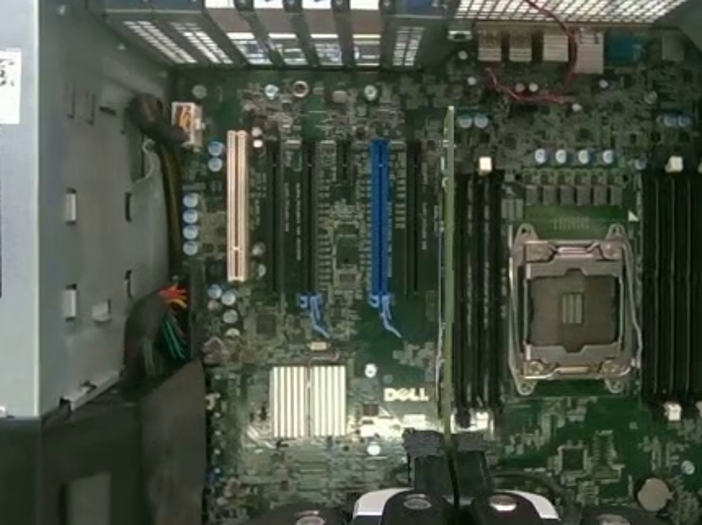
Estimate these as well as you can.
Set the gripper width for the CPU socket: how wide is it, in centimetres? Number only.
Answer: 7.4
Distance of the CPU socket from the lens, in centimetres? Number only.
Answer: 38.7
